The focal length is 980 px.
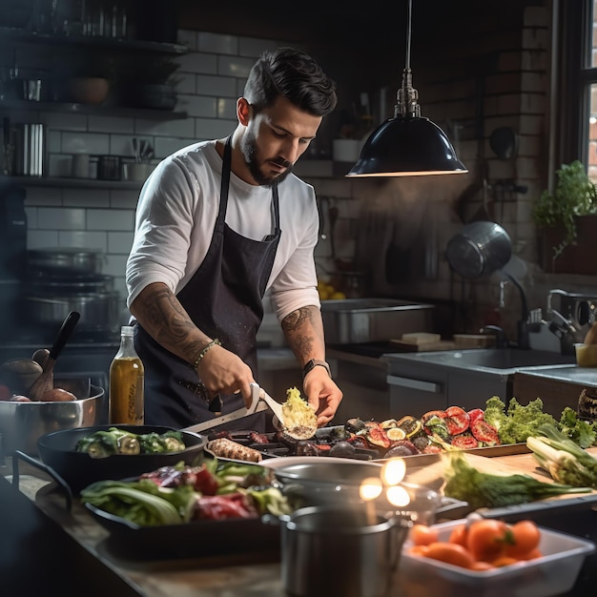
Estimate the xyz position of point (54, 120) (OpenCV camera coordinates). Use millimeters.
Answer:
(-1428, -1042, 5758)

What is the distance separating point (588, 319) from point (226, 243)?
2264 millimetres

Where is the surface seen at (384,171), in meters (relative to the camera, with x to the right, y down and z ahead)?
(0.26, -0.39, 3.00)

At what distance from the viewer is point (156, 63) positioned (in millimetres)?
5824

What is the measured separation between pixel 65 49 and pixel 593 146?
2.98m

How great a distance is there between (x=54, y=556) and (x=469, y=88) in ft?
14.3

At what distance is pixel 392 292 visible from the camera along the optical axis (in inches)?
252

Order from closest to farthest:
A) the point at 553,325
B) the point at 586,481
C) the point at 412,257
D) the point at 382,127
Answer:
1. the point at 586,481
2. the point at 382,127
3. the point at 553,325
4. the point at 412,257

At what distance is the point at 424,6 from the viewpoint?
19.7ft

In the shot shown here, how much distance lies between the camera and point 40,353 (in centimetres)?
281

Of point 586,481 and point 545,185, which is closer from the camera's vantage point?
point 586,481

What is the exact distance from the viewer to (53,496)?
84.7 inches

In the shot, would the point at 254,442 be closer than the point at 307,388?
Yes

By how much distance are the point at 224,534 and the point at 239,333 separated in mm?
1711

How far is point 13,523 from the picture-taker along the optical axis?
2.20m

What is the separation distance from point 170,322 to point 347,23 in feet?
12.9

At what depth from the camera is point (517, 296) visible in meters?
5.51

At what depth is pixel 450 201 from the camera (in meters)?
5.86

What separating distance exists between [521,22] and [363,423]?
3.34 m

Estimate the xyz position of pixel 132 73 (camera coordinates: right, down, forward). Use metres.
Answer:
(-0.99, -1.33, 5.83)

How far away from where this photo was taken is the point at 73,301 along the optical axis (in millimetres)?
5293

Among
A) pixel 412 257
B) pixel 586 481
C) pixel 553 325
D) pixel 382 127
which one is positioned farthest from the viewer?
pixel 412 257
